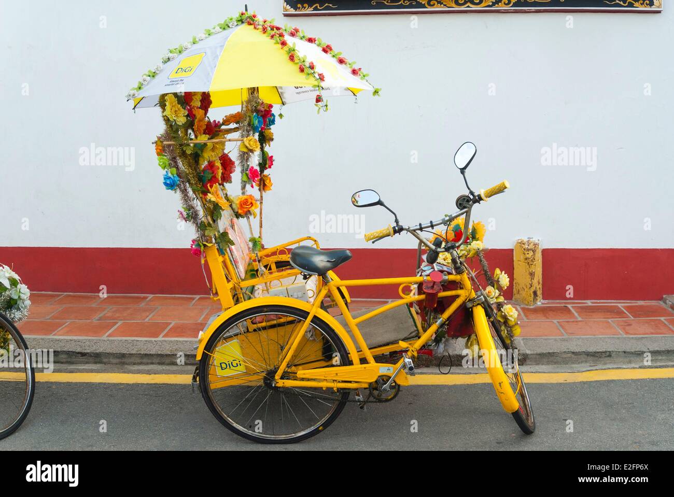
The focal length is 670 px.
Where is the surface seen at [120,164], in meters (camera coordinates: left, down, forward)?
(1.96, -0.76, 6.09)

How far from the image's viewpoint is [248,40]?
3662mm

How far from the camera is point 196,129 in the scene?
3889 mm

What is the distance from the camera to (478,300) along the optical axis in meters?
3.61

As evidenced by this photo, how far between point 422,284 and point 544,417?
3.70ft

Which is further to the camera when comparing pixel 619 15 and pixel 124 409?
pixel 619 15

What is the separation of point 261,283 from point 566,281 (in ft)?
10.3

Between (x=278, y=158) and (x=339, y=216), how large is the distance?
0.75 metres

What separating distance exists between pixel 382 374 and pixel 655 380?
201 cm

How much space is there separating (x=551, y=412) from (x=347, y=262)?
2.51 meters

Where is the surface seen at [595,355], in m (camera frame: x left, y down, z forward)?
(-1.82, 0.76, 4.75)

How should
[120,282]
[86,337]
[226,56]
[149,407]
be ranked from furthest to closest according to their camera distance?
[120,282], [86,337], [149,407], [226,56]

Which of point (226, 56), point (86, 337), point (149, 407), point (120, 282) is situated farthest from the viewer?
point (120, 282)

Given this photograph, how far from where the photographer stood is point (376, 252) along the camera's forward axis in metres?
5.96

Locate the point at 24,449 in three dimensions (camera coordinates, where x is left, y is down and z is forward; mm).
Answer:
(1693, 1090, 3654)

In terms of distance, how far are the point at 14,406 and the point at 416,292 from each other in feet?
8.33

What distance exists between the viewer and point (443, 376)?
4605 mm

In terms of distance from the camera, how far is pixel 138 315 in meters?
5.67

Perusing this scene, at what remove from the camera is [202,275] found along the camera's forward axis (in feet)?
20.2

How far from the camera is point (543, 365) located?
4773mm

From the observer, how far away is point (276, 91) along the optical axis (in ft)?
15.2
